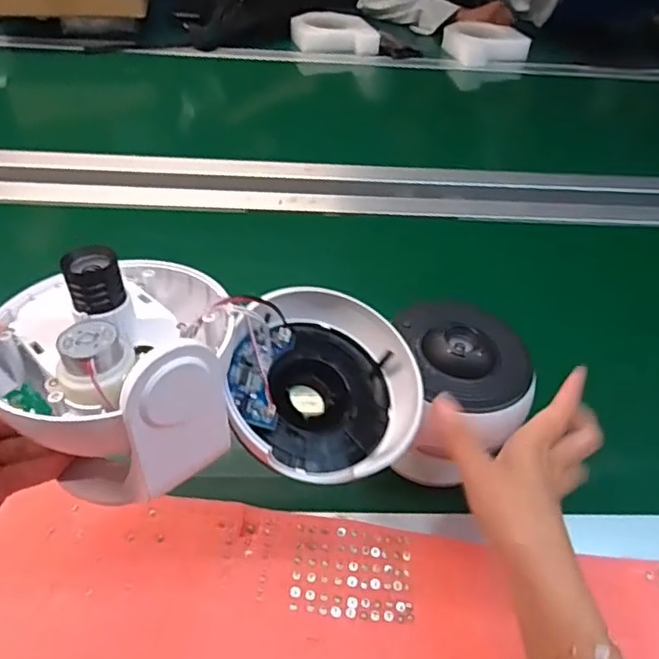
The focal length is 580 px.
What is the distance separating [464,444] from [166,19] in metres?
1.196

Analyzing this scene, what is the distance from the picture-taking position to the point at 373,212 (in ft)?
2.367

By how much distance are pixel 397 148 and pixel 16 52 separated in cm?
91.4

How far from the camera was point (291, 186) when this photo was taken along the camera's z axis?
745 mm

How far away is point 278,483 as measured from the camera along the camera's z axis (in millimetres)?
446

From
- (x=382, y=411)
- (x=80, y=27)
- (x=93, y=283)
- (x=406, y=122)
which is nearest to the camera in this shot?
(x=93, y=283)

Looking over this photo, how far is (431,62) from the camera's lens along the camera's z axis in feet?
3.741

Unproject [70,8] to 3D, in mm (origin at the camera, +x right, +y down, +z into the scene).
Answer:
(-455, -563, 1015)

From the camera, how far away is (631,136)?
125.0cm

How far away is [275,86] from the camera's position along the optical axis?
1.992 metres

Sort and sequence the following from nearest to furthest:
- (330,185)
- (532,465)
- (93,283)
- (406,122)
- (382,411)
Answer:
(93,283), (532,465), (382,411), (330,185), (406,122)

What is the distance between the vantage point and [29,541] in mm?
380

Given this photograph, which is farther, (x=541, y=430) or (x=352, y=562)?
(x=352, y=562)

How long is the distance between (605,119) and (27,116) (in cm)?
120.5

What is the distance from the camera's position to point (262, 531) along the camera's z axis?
0.397m

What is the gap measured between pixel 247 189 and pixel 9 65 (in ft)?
2.409

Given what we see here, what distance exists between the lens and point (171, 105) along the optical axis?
1922 mm

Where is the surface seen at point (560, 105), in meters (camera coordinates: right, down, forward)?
(0.504, -0.487, 1.259)

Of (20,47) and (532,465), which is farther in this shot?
(20,47)

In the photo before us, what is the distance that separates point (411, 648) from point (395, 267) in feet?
1.580

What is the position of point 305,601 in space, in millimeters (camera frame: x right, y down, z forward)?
(-15, 171, 364)

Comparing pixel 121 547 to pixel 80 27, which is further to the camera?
pixel 80 27

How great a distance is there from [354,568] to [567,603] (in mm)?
144
